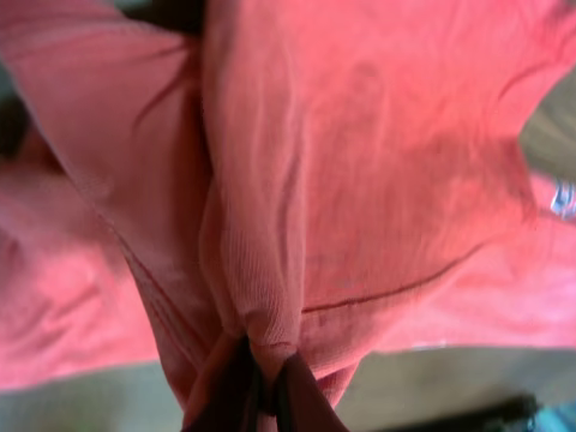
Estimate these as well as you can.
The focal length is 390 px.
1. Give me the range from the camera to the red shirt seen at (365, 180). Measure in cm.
About 20.0 centimeters.
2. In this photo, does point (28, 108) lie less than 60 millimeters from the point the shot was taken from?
No.
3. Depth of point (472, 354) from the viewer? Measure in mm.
Approximately 418 millimeters.
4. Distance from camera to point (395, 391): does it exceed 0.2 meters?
Yes.
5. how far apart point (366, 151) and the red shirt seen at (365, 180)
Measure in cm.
It comes to 1.5 centimeters.
